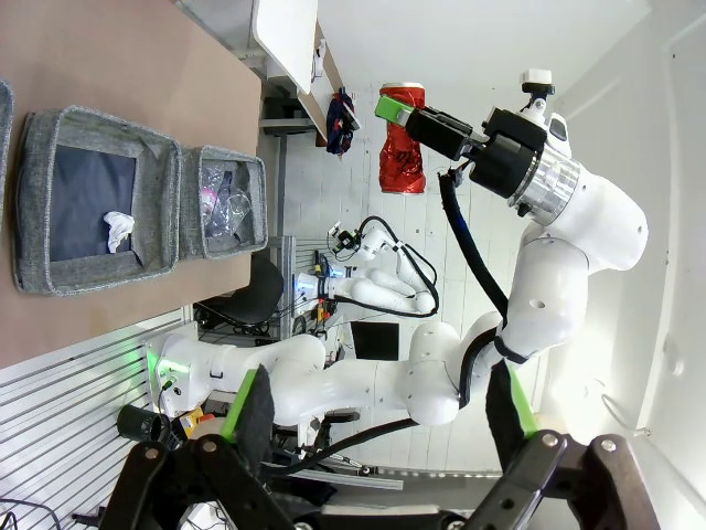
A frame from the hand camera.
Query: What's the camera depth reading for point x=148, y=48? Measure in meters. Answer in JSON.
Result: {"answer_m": 0.56}
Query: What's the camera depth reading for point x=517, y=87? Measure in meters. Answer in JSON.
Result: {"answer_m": 3.13}
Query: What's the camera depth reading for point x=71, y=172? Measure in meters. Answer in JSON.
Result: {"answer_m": 0.44}
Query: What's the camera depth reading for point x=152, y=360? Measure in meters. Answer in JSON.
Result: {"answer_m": 0.85}
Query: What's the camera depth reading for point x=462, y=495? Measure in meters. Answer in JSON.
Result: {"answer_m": 3.50}
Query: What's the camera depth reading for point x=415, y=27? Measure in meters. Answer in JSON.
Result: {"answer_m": 2.35}
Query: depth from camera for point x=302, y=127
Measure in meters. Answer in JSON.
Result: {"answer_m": 3.44}
